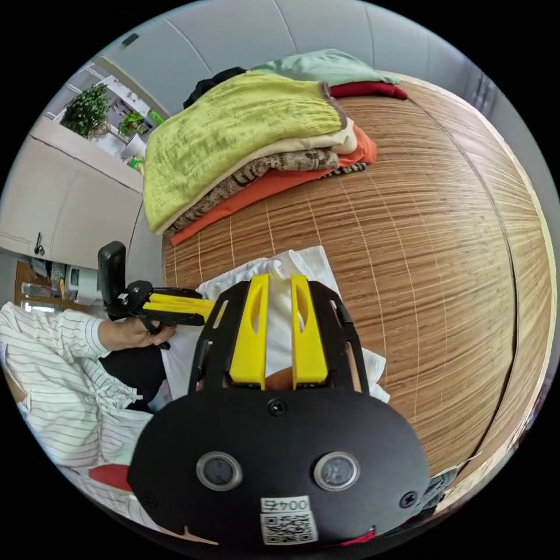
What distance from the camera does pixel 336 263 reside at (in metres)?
0.206

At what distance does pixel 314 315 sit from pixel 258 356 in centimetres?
3.6

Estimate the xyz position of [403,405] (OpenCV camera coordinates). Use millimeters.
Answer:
(182, 179, 159)

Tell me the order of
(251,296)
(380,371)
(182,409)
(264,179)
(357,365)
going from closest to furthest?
(182,409) < (357,365) < (251,296) < (380,371) < (264,179)

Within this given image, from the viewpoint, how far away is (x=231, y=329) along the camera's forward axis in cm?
7.7

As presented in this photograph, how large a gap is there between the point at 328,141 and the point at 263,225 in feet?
0.497

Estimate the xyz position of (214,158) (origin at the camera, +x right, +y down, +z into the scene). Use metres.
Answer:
(-0.086, -0.158, 0.160)

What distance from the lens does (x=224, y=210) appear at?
242 mm

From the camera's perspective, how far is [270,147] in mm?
158

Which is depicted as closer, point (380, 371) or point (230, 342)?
point (230, 342)

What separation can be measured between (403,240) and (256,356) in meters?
0.238

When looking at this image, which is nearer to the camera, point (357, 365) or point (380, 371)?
point (357, 365)

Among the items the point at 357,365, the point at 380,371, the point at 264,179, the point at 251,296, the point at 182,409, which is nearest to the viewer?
the point at 182,409

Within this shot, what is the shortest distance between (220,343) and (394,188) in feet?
0.987

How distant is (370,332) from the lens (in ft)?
0.614

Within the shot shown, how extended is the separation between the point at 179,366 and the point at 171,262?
19.3 centimetres

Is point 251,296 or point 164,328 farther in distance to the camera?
point 164,328

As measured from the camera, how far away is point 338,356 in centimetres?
6.5

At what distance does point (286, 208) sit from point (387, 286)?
182 mm

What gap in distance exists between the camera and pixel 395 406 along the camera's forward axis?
0.167 metres

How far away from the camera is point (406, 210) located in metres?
0.188

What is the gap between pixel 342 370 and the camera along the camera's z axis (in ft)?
0.197

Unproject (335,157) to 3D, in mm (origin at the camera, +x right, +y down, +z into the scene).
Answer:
(73, -174, 178)
